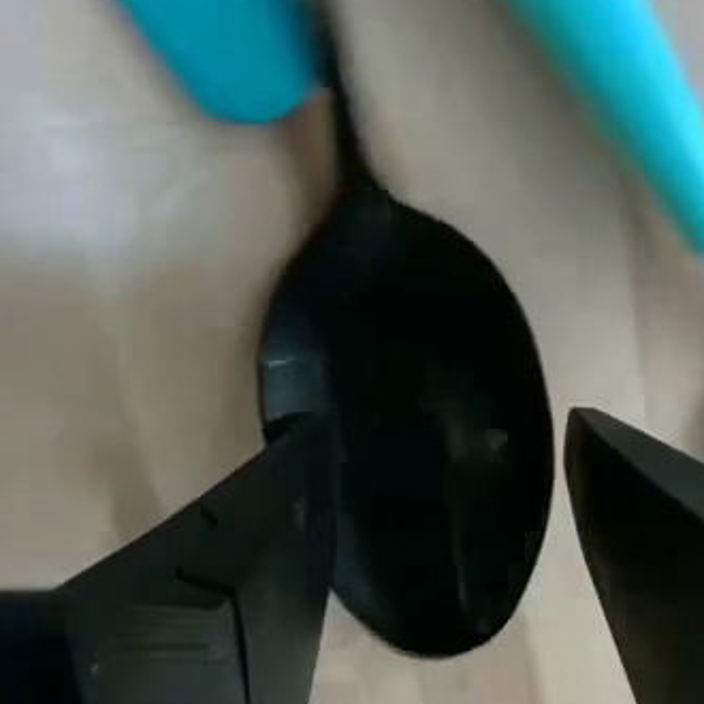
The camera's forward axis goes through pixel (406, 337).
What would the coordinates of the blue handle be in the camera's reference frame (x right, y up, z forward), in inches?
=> (-1.1, 1.7, 3.8)
